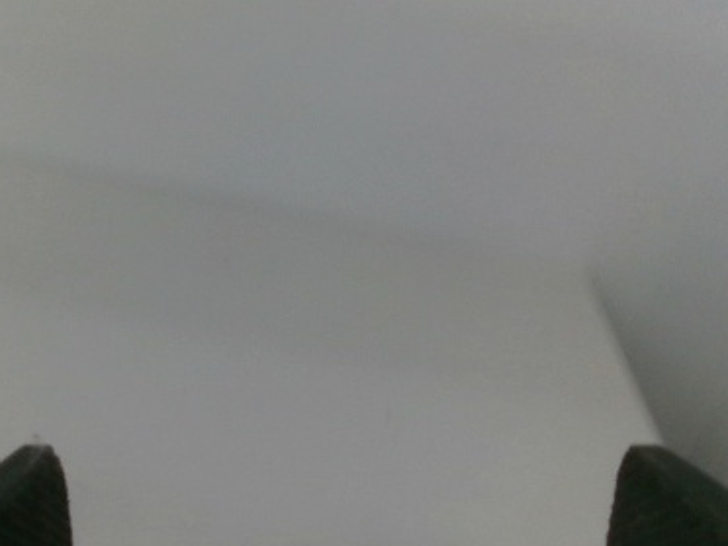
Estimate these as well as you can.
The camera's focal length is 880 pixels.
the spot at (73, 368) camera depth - 17.1 inches
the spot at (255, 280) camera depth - 21.8 inches
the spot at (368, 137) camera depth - 25.5 inches
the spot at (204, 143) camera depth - 25.4 inches
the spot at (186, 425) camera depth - 16.6 inches
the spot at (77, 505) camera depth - 14.3 inches
